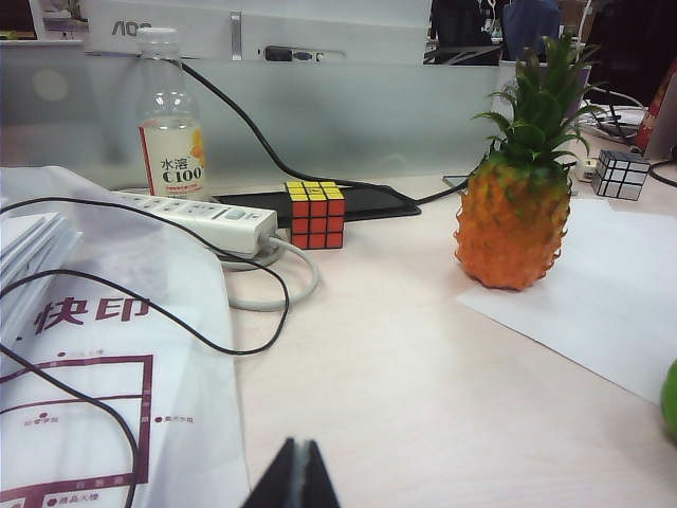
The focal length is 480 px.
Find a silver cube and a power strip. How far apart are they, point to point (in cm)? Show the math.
Silver cube: pixel (620, 174), depth ≈ 71.5 cm
Power strip: pixel (200, 218), depth ≈ 46.8 cm
Offset in the image plane ≈ 55.4 cm
Depth offset = 71.5 - 46.8 = 24.7 cm
Straight-line distance = √(offset in the image plane² + depth offset²) = √(55.4² + 24.7²) = 60.7 cm
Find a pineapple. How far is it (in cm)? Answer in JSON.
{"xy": [515, 222], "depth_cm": 42.5}
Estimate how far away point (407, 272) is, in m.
0.491
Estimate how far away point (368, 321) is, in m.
0.411
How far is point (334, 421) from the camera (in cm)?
31.1
